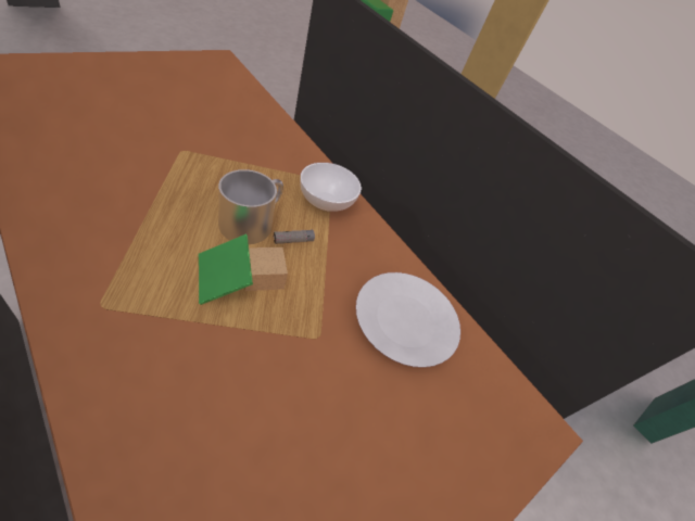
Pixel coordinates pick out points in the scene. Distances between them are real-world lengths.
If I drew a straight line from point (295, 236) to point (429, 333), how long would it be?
11 in
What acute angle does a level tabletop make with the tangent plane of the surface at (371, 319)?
21°
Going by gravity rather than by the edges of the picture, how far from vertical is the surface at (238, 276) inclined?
58°
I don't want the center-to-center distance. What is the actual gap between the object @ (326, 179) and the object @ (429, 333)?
6 in
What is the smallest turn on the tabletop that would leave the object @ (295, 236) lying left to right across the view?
19°
